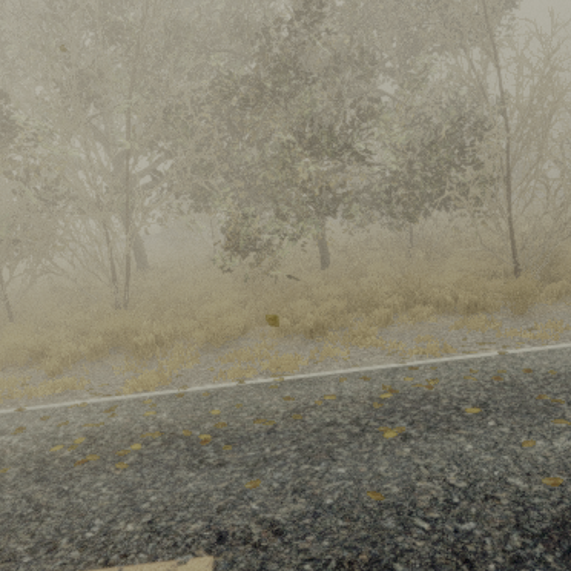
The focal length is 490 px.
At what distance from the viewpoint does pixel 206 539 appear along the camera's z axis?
3.43 meters

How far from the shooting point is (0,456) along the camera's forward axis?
5112 millimetres

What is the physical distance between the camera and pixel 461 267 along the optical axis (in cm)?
1302

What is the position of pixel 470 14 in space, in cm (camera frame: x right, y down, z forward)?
(381, -552, 1094)

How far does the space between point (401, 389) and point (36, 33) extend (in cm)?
1198

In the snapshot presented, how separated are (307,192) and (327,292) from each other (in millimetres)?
2761

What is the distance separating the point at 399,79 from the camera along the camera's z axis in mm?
14501

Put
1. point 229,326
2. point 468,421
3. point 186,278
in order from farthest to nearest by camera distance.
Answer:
point 186,278 > point 229,326 > point 468,421

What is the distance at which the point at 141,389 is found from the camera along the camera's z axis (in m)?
7.01

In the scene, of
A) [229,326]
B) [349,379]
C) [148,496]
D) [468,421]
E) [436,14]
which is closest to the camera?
[148,496]

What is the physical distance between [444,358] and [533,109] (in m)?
7.40

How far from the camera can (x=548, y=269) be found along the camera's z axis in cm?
1147

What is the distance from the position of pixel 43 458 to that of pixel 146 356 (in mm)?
3774

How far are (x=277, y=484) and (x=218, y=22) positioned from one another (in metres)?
14.0

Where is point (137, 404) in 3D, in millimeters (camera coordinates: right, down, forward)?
(-1964, 1599, 6308)

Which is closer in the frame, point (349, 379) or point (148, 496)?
point (148, 496)

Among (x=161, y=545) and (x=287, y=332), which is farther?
(x=287, y=332)

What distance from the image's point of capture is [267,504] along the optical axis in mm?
3787

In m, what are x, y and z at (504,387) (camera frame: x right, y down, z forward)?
(2.50, 1.20, 5.61)

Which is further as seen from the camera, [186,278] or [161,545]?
[186,278]

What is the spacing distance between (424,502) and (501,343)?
4763 millimetres

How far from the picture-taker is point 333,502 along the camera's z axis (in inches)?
147

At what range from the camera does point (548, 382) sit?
5607 mm
